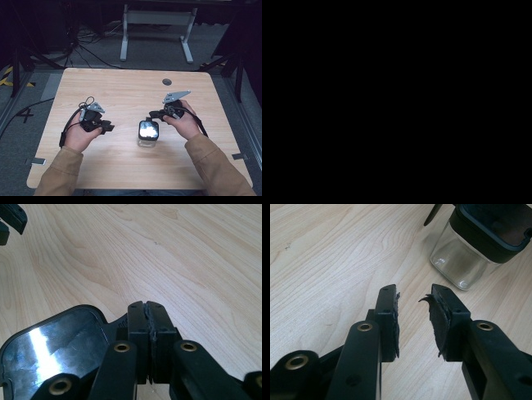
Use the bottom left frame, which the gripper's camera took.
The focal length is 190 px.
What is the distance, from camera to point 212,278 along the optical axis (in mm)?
245

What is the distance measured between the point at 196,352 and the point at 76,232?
0.32 meters

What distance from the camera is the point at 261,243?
272 millimetres

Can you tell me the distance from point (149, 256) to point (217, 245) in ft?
0.33

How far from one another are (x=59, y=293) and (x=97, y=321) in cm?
16.7

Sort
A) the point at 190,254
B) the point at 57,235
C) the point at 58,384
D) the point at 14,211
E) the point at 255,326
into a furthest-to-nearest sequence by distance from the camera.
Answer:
1. the point at 57,235
2. the point at 190,254
3. the point at 255,326
4. the point at 14,211
5. the point at 58,384

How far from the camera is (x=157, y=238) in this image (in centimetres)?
29.7

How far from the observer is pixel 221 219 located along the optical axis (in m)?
0.31

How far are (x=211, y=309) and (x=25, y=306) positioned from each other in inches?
9.31

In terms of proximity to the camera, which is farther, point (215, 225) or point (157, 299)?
point (215, 225)

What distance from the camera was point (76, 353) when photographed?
0.329 ft

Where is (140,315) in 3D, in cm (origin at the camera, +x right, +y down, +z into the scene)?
(0.5, 0.7, 9.4)

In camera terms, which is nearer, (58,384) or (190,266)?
(58,384)

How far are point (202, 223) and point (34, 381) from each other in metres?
0.32

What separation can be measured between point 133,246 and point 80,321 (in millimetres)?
197

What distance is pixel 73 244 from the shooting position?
30.7 centimetres

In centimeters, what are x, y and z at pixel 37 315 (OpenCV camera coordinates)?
(-11.9, 1.8, 23.8)

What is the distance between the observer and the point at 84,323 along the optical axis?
12.4 cm

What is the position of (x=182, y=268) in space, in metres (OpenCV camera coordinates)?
(0.070, -0.046, 0.259)

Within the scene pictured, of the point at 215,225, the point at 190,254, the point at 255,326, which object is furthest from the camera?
the point at 215,225

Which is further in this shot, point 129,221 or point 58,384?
point 129,221

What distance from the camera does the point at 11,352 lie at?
0.12 metres
